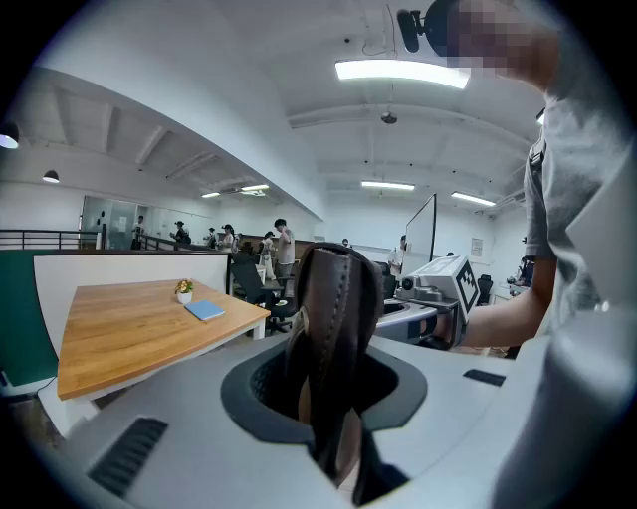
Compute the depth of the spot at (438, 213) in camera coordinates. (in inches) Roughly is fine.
147

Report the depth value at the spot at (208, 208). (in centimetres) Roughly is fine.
605

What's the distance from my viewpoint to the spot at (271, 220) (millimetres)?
5490

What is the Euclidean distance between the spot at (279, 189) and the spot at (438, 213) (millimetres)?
4476

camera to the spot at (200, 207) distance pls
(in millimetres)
5765

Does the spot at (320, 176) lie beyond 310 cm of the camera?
yep

